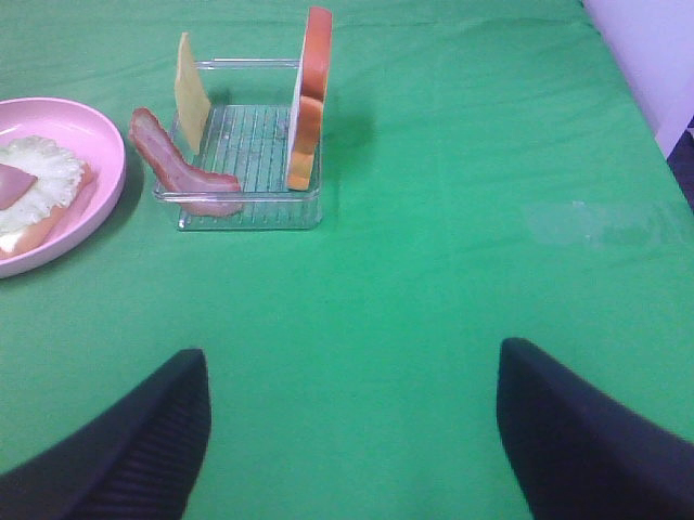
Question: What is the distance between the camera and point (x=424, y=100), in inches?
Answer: about 23 in

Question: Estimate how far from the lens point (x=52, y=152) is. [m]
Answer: about 0.49 m

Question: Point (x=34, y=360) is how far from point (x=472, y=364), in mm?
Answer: about 310 mm

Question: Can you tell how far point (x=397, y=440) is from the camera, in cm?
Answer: about 35 cm

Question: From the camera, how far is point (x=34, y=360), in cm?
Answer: about 39 cm

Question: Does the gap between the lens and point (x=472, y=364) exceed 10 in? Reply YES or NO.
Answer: YES

